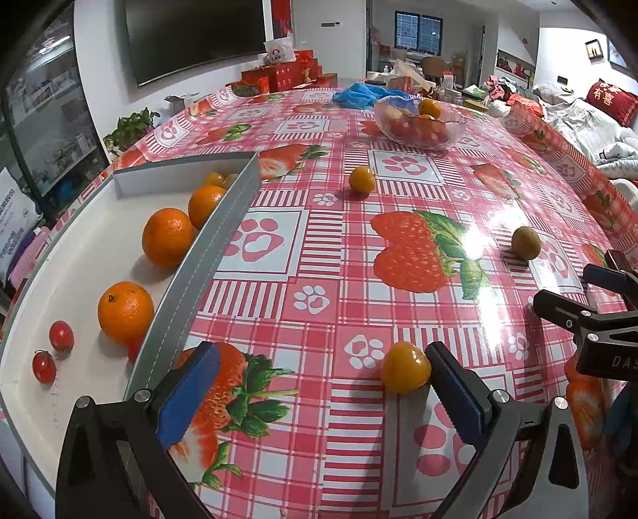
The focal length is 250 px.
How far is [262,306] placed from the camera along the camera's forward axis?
136 millimetres

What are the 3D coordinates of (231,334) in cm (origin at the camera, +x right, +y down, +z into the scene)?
(-4.9, 3.3, 12.5)

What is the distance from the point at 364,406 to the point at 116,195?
34.1cm

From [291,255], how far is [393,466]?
0.135 m

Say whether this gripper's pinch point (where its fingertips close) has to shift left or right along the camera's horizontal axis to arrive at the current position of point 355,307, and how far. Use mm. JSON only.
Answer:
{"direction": "right", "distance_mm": 19}

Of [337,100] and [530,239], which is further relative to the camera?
[337,100]

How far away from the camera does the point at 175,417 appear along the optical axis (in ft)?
0.203

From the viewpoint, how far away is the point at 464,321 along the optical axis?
4.87 inches

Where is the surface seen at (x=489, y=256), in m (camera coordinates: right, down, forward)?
(0.126, -0.013, 0.154)

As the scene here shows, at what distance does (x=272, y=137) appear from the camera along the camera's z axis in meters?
0.295

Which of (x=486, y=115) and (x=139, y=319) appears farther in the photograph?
(x=486, y=115)

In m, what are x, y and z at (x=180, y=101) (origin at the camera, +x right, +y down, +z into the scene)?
(-1.087, -1.320, 1.319)

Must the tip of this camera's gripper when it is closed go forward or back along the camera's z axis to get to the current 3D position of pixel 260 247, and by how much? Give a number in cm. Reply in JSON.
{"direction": "forward", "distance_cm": 3.4}

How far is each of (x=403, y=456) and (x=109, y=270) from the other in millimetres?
243

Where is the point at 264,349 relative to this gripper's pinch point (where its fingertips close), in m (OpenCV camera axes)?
(-0.029, 0.004, -0.011)

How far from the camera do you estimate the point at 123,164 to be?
0.242 metres

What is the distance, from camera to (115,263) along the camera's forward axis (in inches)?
6.20

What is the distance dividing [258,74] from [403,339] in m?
2.376

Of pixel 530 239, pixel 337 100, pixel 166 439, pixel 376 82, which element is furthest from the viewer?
pixel 376 82

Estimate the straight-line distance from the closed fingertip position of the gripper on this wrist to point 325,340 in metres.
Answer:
0.008

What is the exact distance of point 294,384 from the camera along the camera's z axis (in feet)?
0.356

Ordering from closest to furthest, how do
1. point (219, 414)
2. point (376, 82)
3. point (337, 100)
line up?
point (219, 414) → point (337, 100) → point (376, 82)

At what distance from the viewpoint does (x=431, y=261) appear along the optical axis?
0.152m

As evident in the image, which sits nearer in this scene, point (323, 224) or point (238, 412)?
point (238, 412)

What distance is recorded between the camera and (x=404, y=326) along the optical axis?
12.5 cm

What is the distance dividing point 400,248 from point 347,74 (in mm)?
4822

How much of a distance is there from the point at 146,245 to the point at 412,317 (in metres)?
0.169
